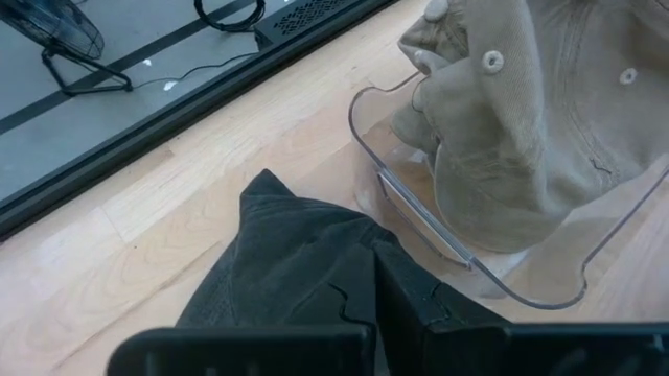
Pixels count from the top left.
Which is closer to the camera if you compare point x=309, y=174 and point x=305, y=254?
=> point x=305, y=254
Which is closer to the camera if you compare point x=546, y=36 and point x=290, y=275?
=> point x=546, y=36
Can you estimate how far point x=86, y=349 is from point x=309, y=174, in centimetres? Number only.
=> 22.0
